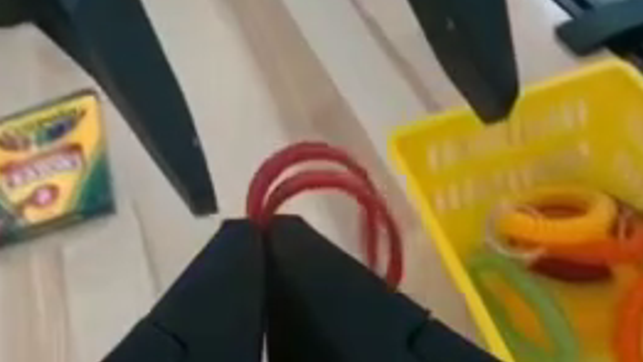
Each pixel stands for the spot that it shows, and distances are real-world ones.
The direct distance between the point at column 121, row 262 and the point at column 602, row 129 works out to 240 mm.
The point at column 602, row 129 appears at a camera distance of 382 mm.
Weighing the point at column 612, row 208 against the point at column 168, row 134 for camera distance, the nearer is the point at column 168, row 134.
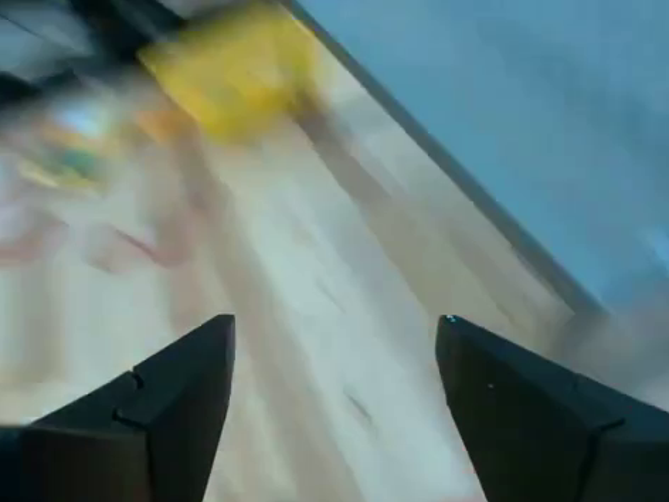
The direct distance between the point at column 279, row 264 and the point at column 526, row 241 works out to 220 mm.
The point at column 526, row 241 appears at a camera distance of 177 mm.
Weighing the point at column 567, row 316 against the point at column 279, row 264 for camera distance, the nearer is the point at column 567, row 316.
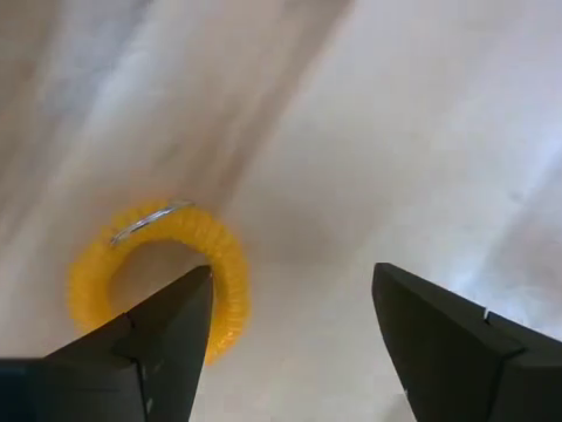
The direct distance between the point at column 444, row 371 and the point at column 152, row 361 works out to 55 mm.
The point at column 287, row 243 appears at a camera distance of 116 mm.
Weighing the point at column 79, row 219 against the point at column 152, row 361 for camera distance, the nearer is the point at column 152, row 361.
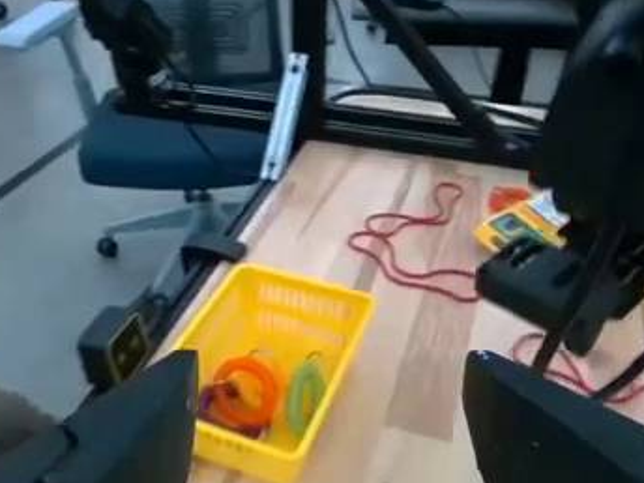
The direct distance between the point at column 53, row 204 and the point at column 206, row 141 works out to 1465 mm.
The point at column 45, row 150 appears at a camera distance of 2529 mm.
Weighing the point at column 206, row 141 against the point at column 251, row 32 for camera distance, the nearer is the point at column 206, row 141.
